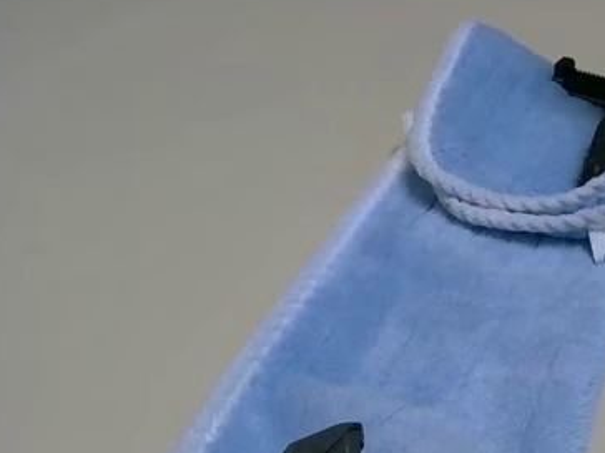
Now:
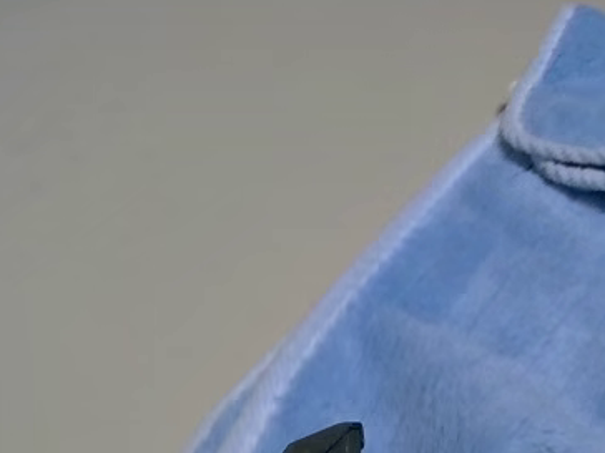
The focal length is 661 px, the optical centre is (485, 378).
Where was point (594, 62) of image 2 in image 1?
[482, 94]
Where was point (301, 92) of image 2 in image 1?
[191, 163]
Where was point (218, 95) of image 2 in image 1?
[104, 178]
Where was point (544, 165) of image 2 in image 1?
[448, 200]
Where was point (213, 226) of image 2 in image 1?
[107, 315]
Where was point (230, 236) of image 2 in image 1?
[125, 323]
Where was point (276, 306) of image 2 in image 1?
[180, 389]
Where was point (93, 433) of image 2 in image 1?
out of view
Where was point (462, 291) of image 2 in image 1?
[371, 345]
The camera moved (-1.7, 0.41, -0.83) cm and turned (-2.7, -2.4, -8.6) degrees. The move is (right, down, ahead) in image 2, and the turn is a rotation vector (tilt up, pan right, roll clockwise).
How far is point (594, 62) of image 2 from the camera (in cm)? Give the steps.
Match in image 1: (482, 94)
Lens distortion: small
With the camera's turn undone = (482, 94) rotated by (2.7, 2.4, 8.6) degrees = (556, 61)
Shift in x = 556 - 594 = -38 px
Pixels from centre = 556 - 485 = 71 px
Depth = (focal length * move right - pixels from centre * move ahead) / shift = (661 * (-1.7) - 71 * (-0.83)) / (-38) = (-1123.7 - (-58.93)) / (-38) = -1064.77 / (-38) = 28.0 cm
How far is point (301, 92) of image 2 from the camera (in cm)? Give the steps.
Match in image 1: (191, 163)
Lens distortion: small
With the camera's turn undone = (191, 163) rotated by (2.7, 2.4, 8.6) degrees = (256, 92)
Shift in x = 256 - 301 = -45 px
Pixels from centre = 256 - 485 = -229 px
Depth = (focal length * move right - pixels from centre * move ahead) / shift = (661 * (-1.7) - (-229) * (-0.83)) / (-45) = (-1123.7 - 190.07) / (-45) = -1313.77 / (-45) = 29.2 cm
